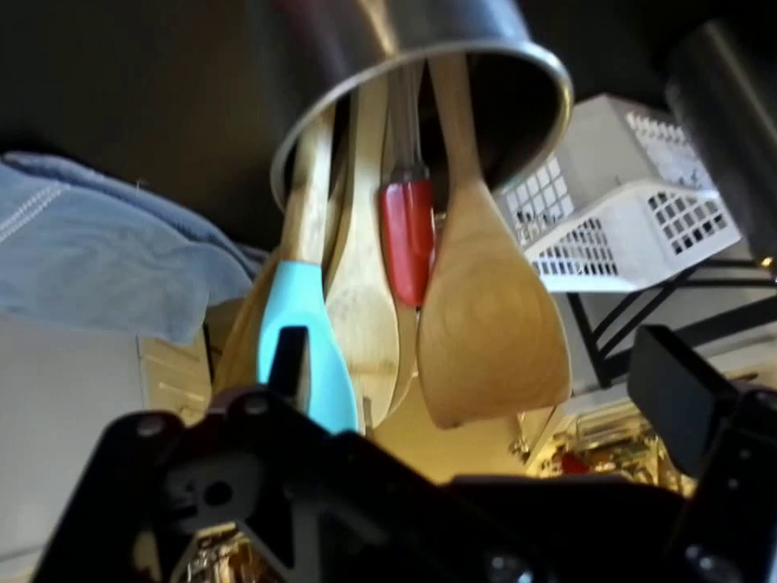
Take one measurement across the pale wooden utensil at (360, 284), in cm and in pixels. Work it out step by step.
Physical size: about 17.2 cm
Edge pixels: (352, 106), (367, 424)
Size in pixels = sqrt((367 - 352)^2 + (424 - 106)^2) = 318 px
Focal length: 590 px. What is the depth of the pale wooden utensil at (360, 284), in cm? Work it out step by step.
Distance from the camera = focal length * physical size / size in pixels = 590 * 17.2 / 318 = 31.9 cm
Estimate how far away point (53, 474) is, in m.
1.82
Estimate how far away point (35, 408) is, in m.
1.92
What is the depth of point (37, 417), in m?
1.90
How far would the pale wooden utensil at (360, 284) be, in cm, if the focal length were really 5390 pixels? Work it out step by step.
Distance from the camera = focal length * physical size / size in pixels = 5390 * 17.2 / 318 = 291.5 cm
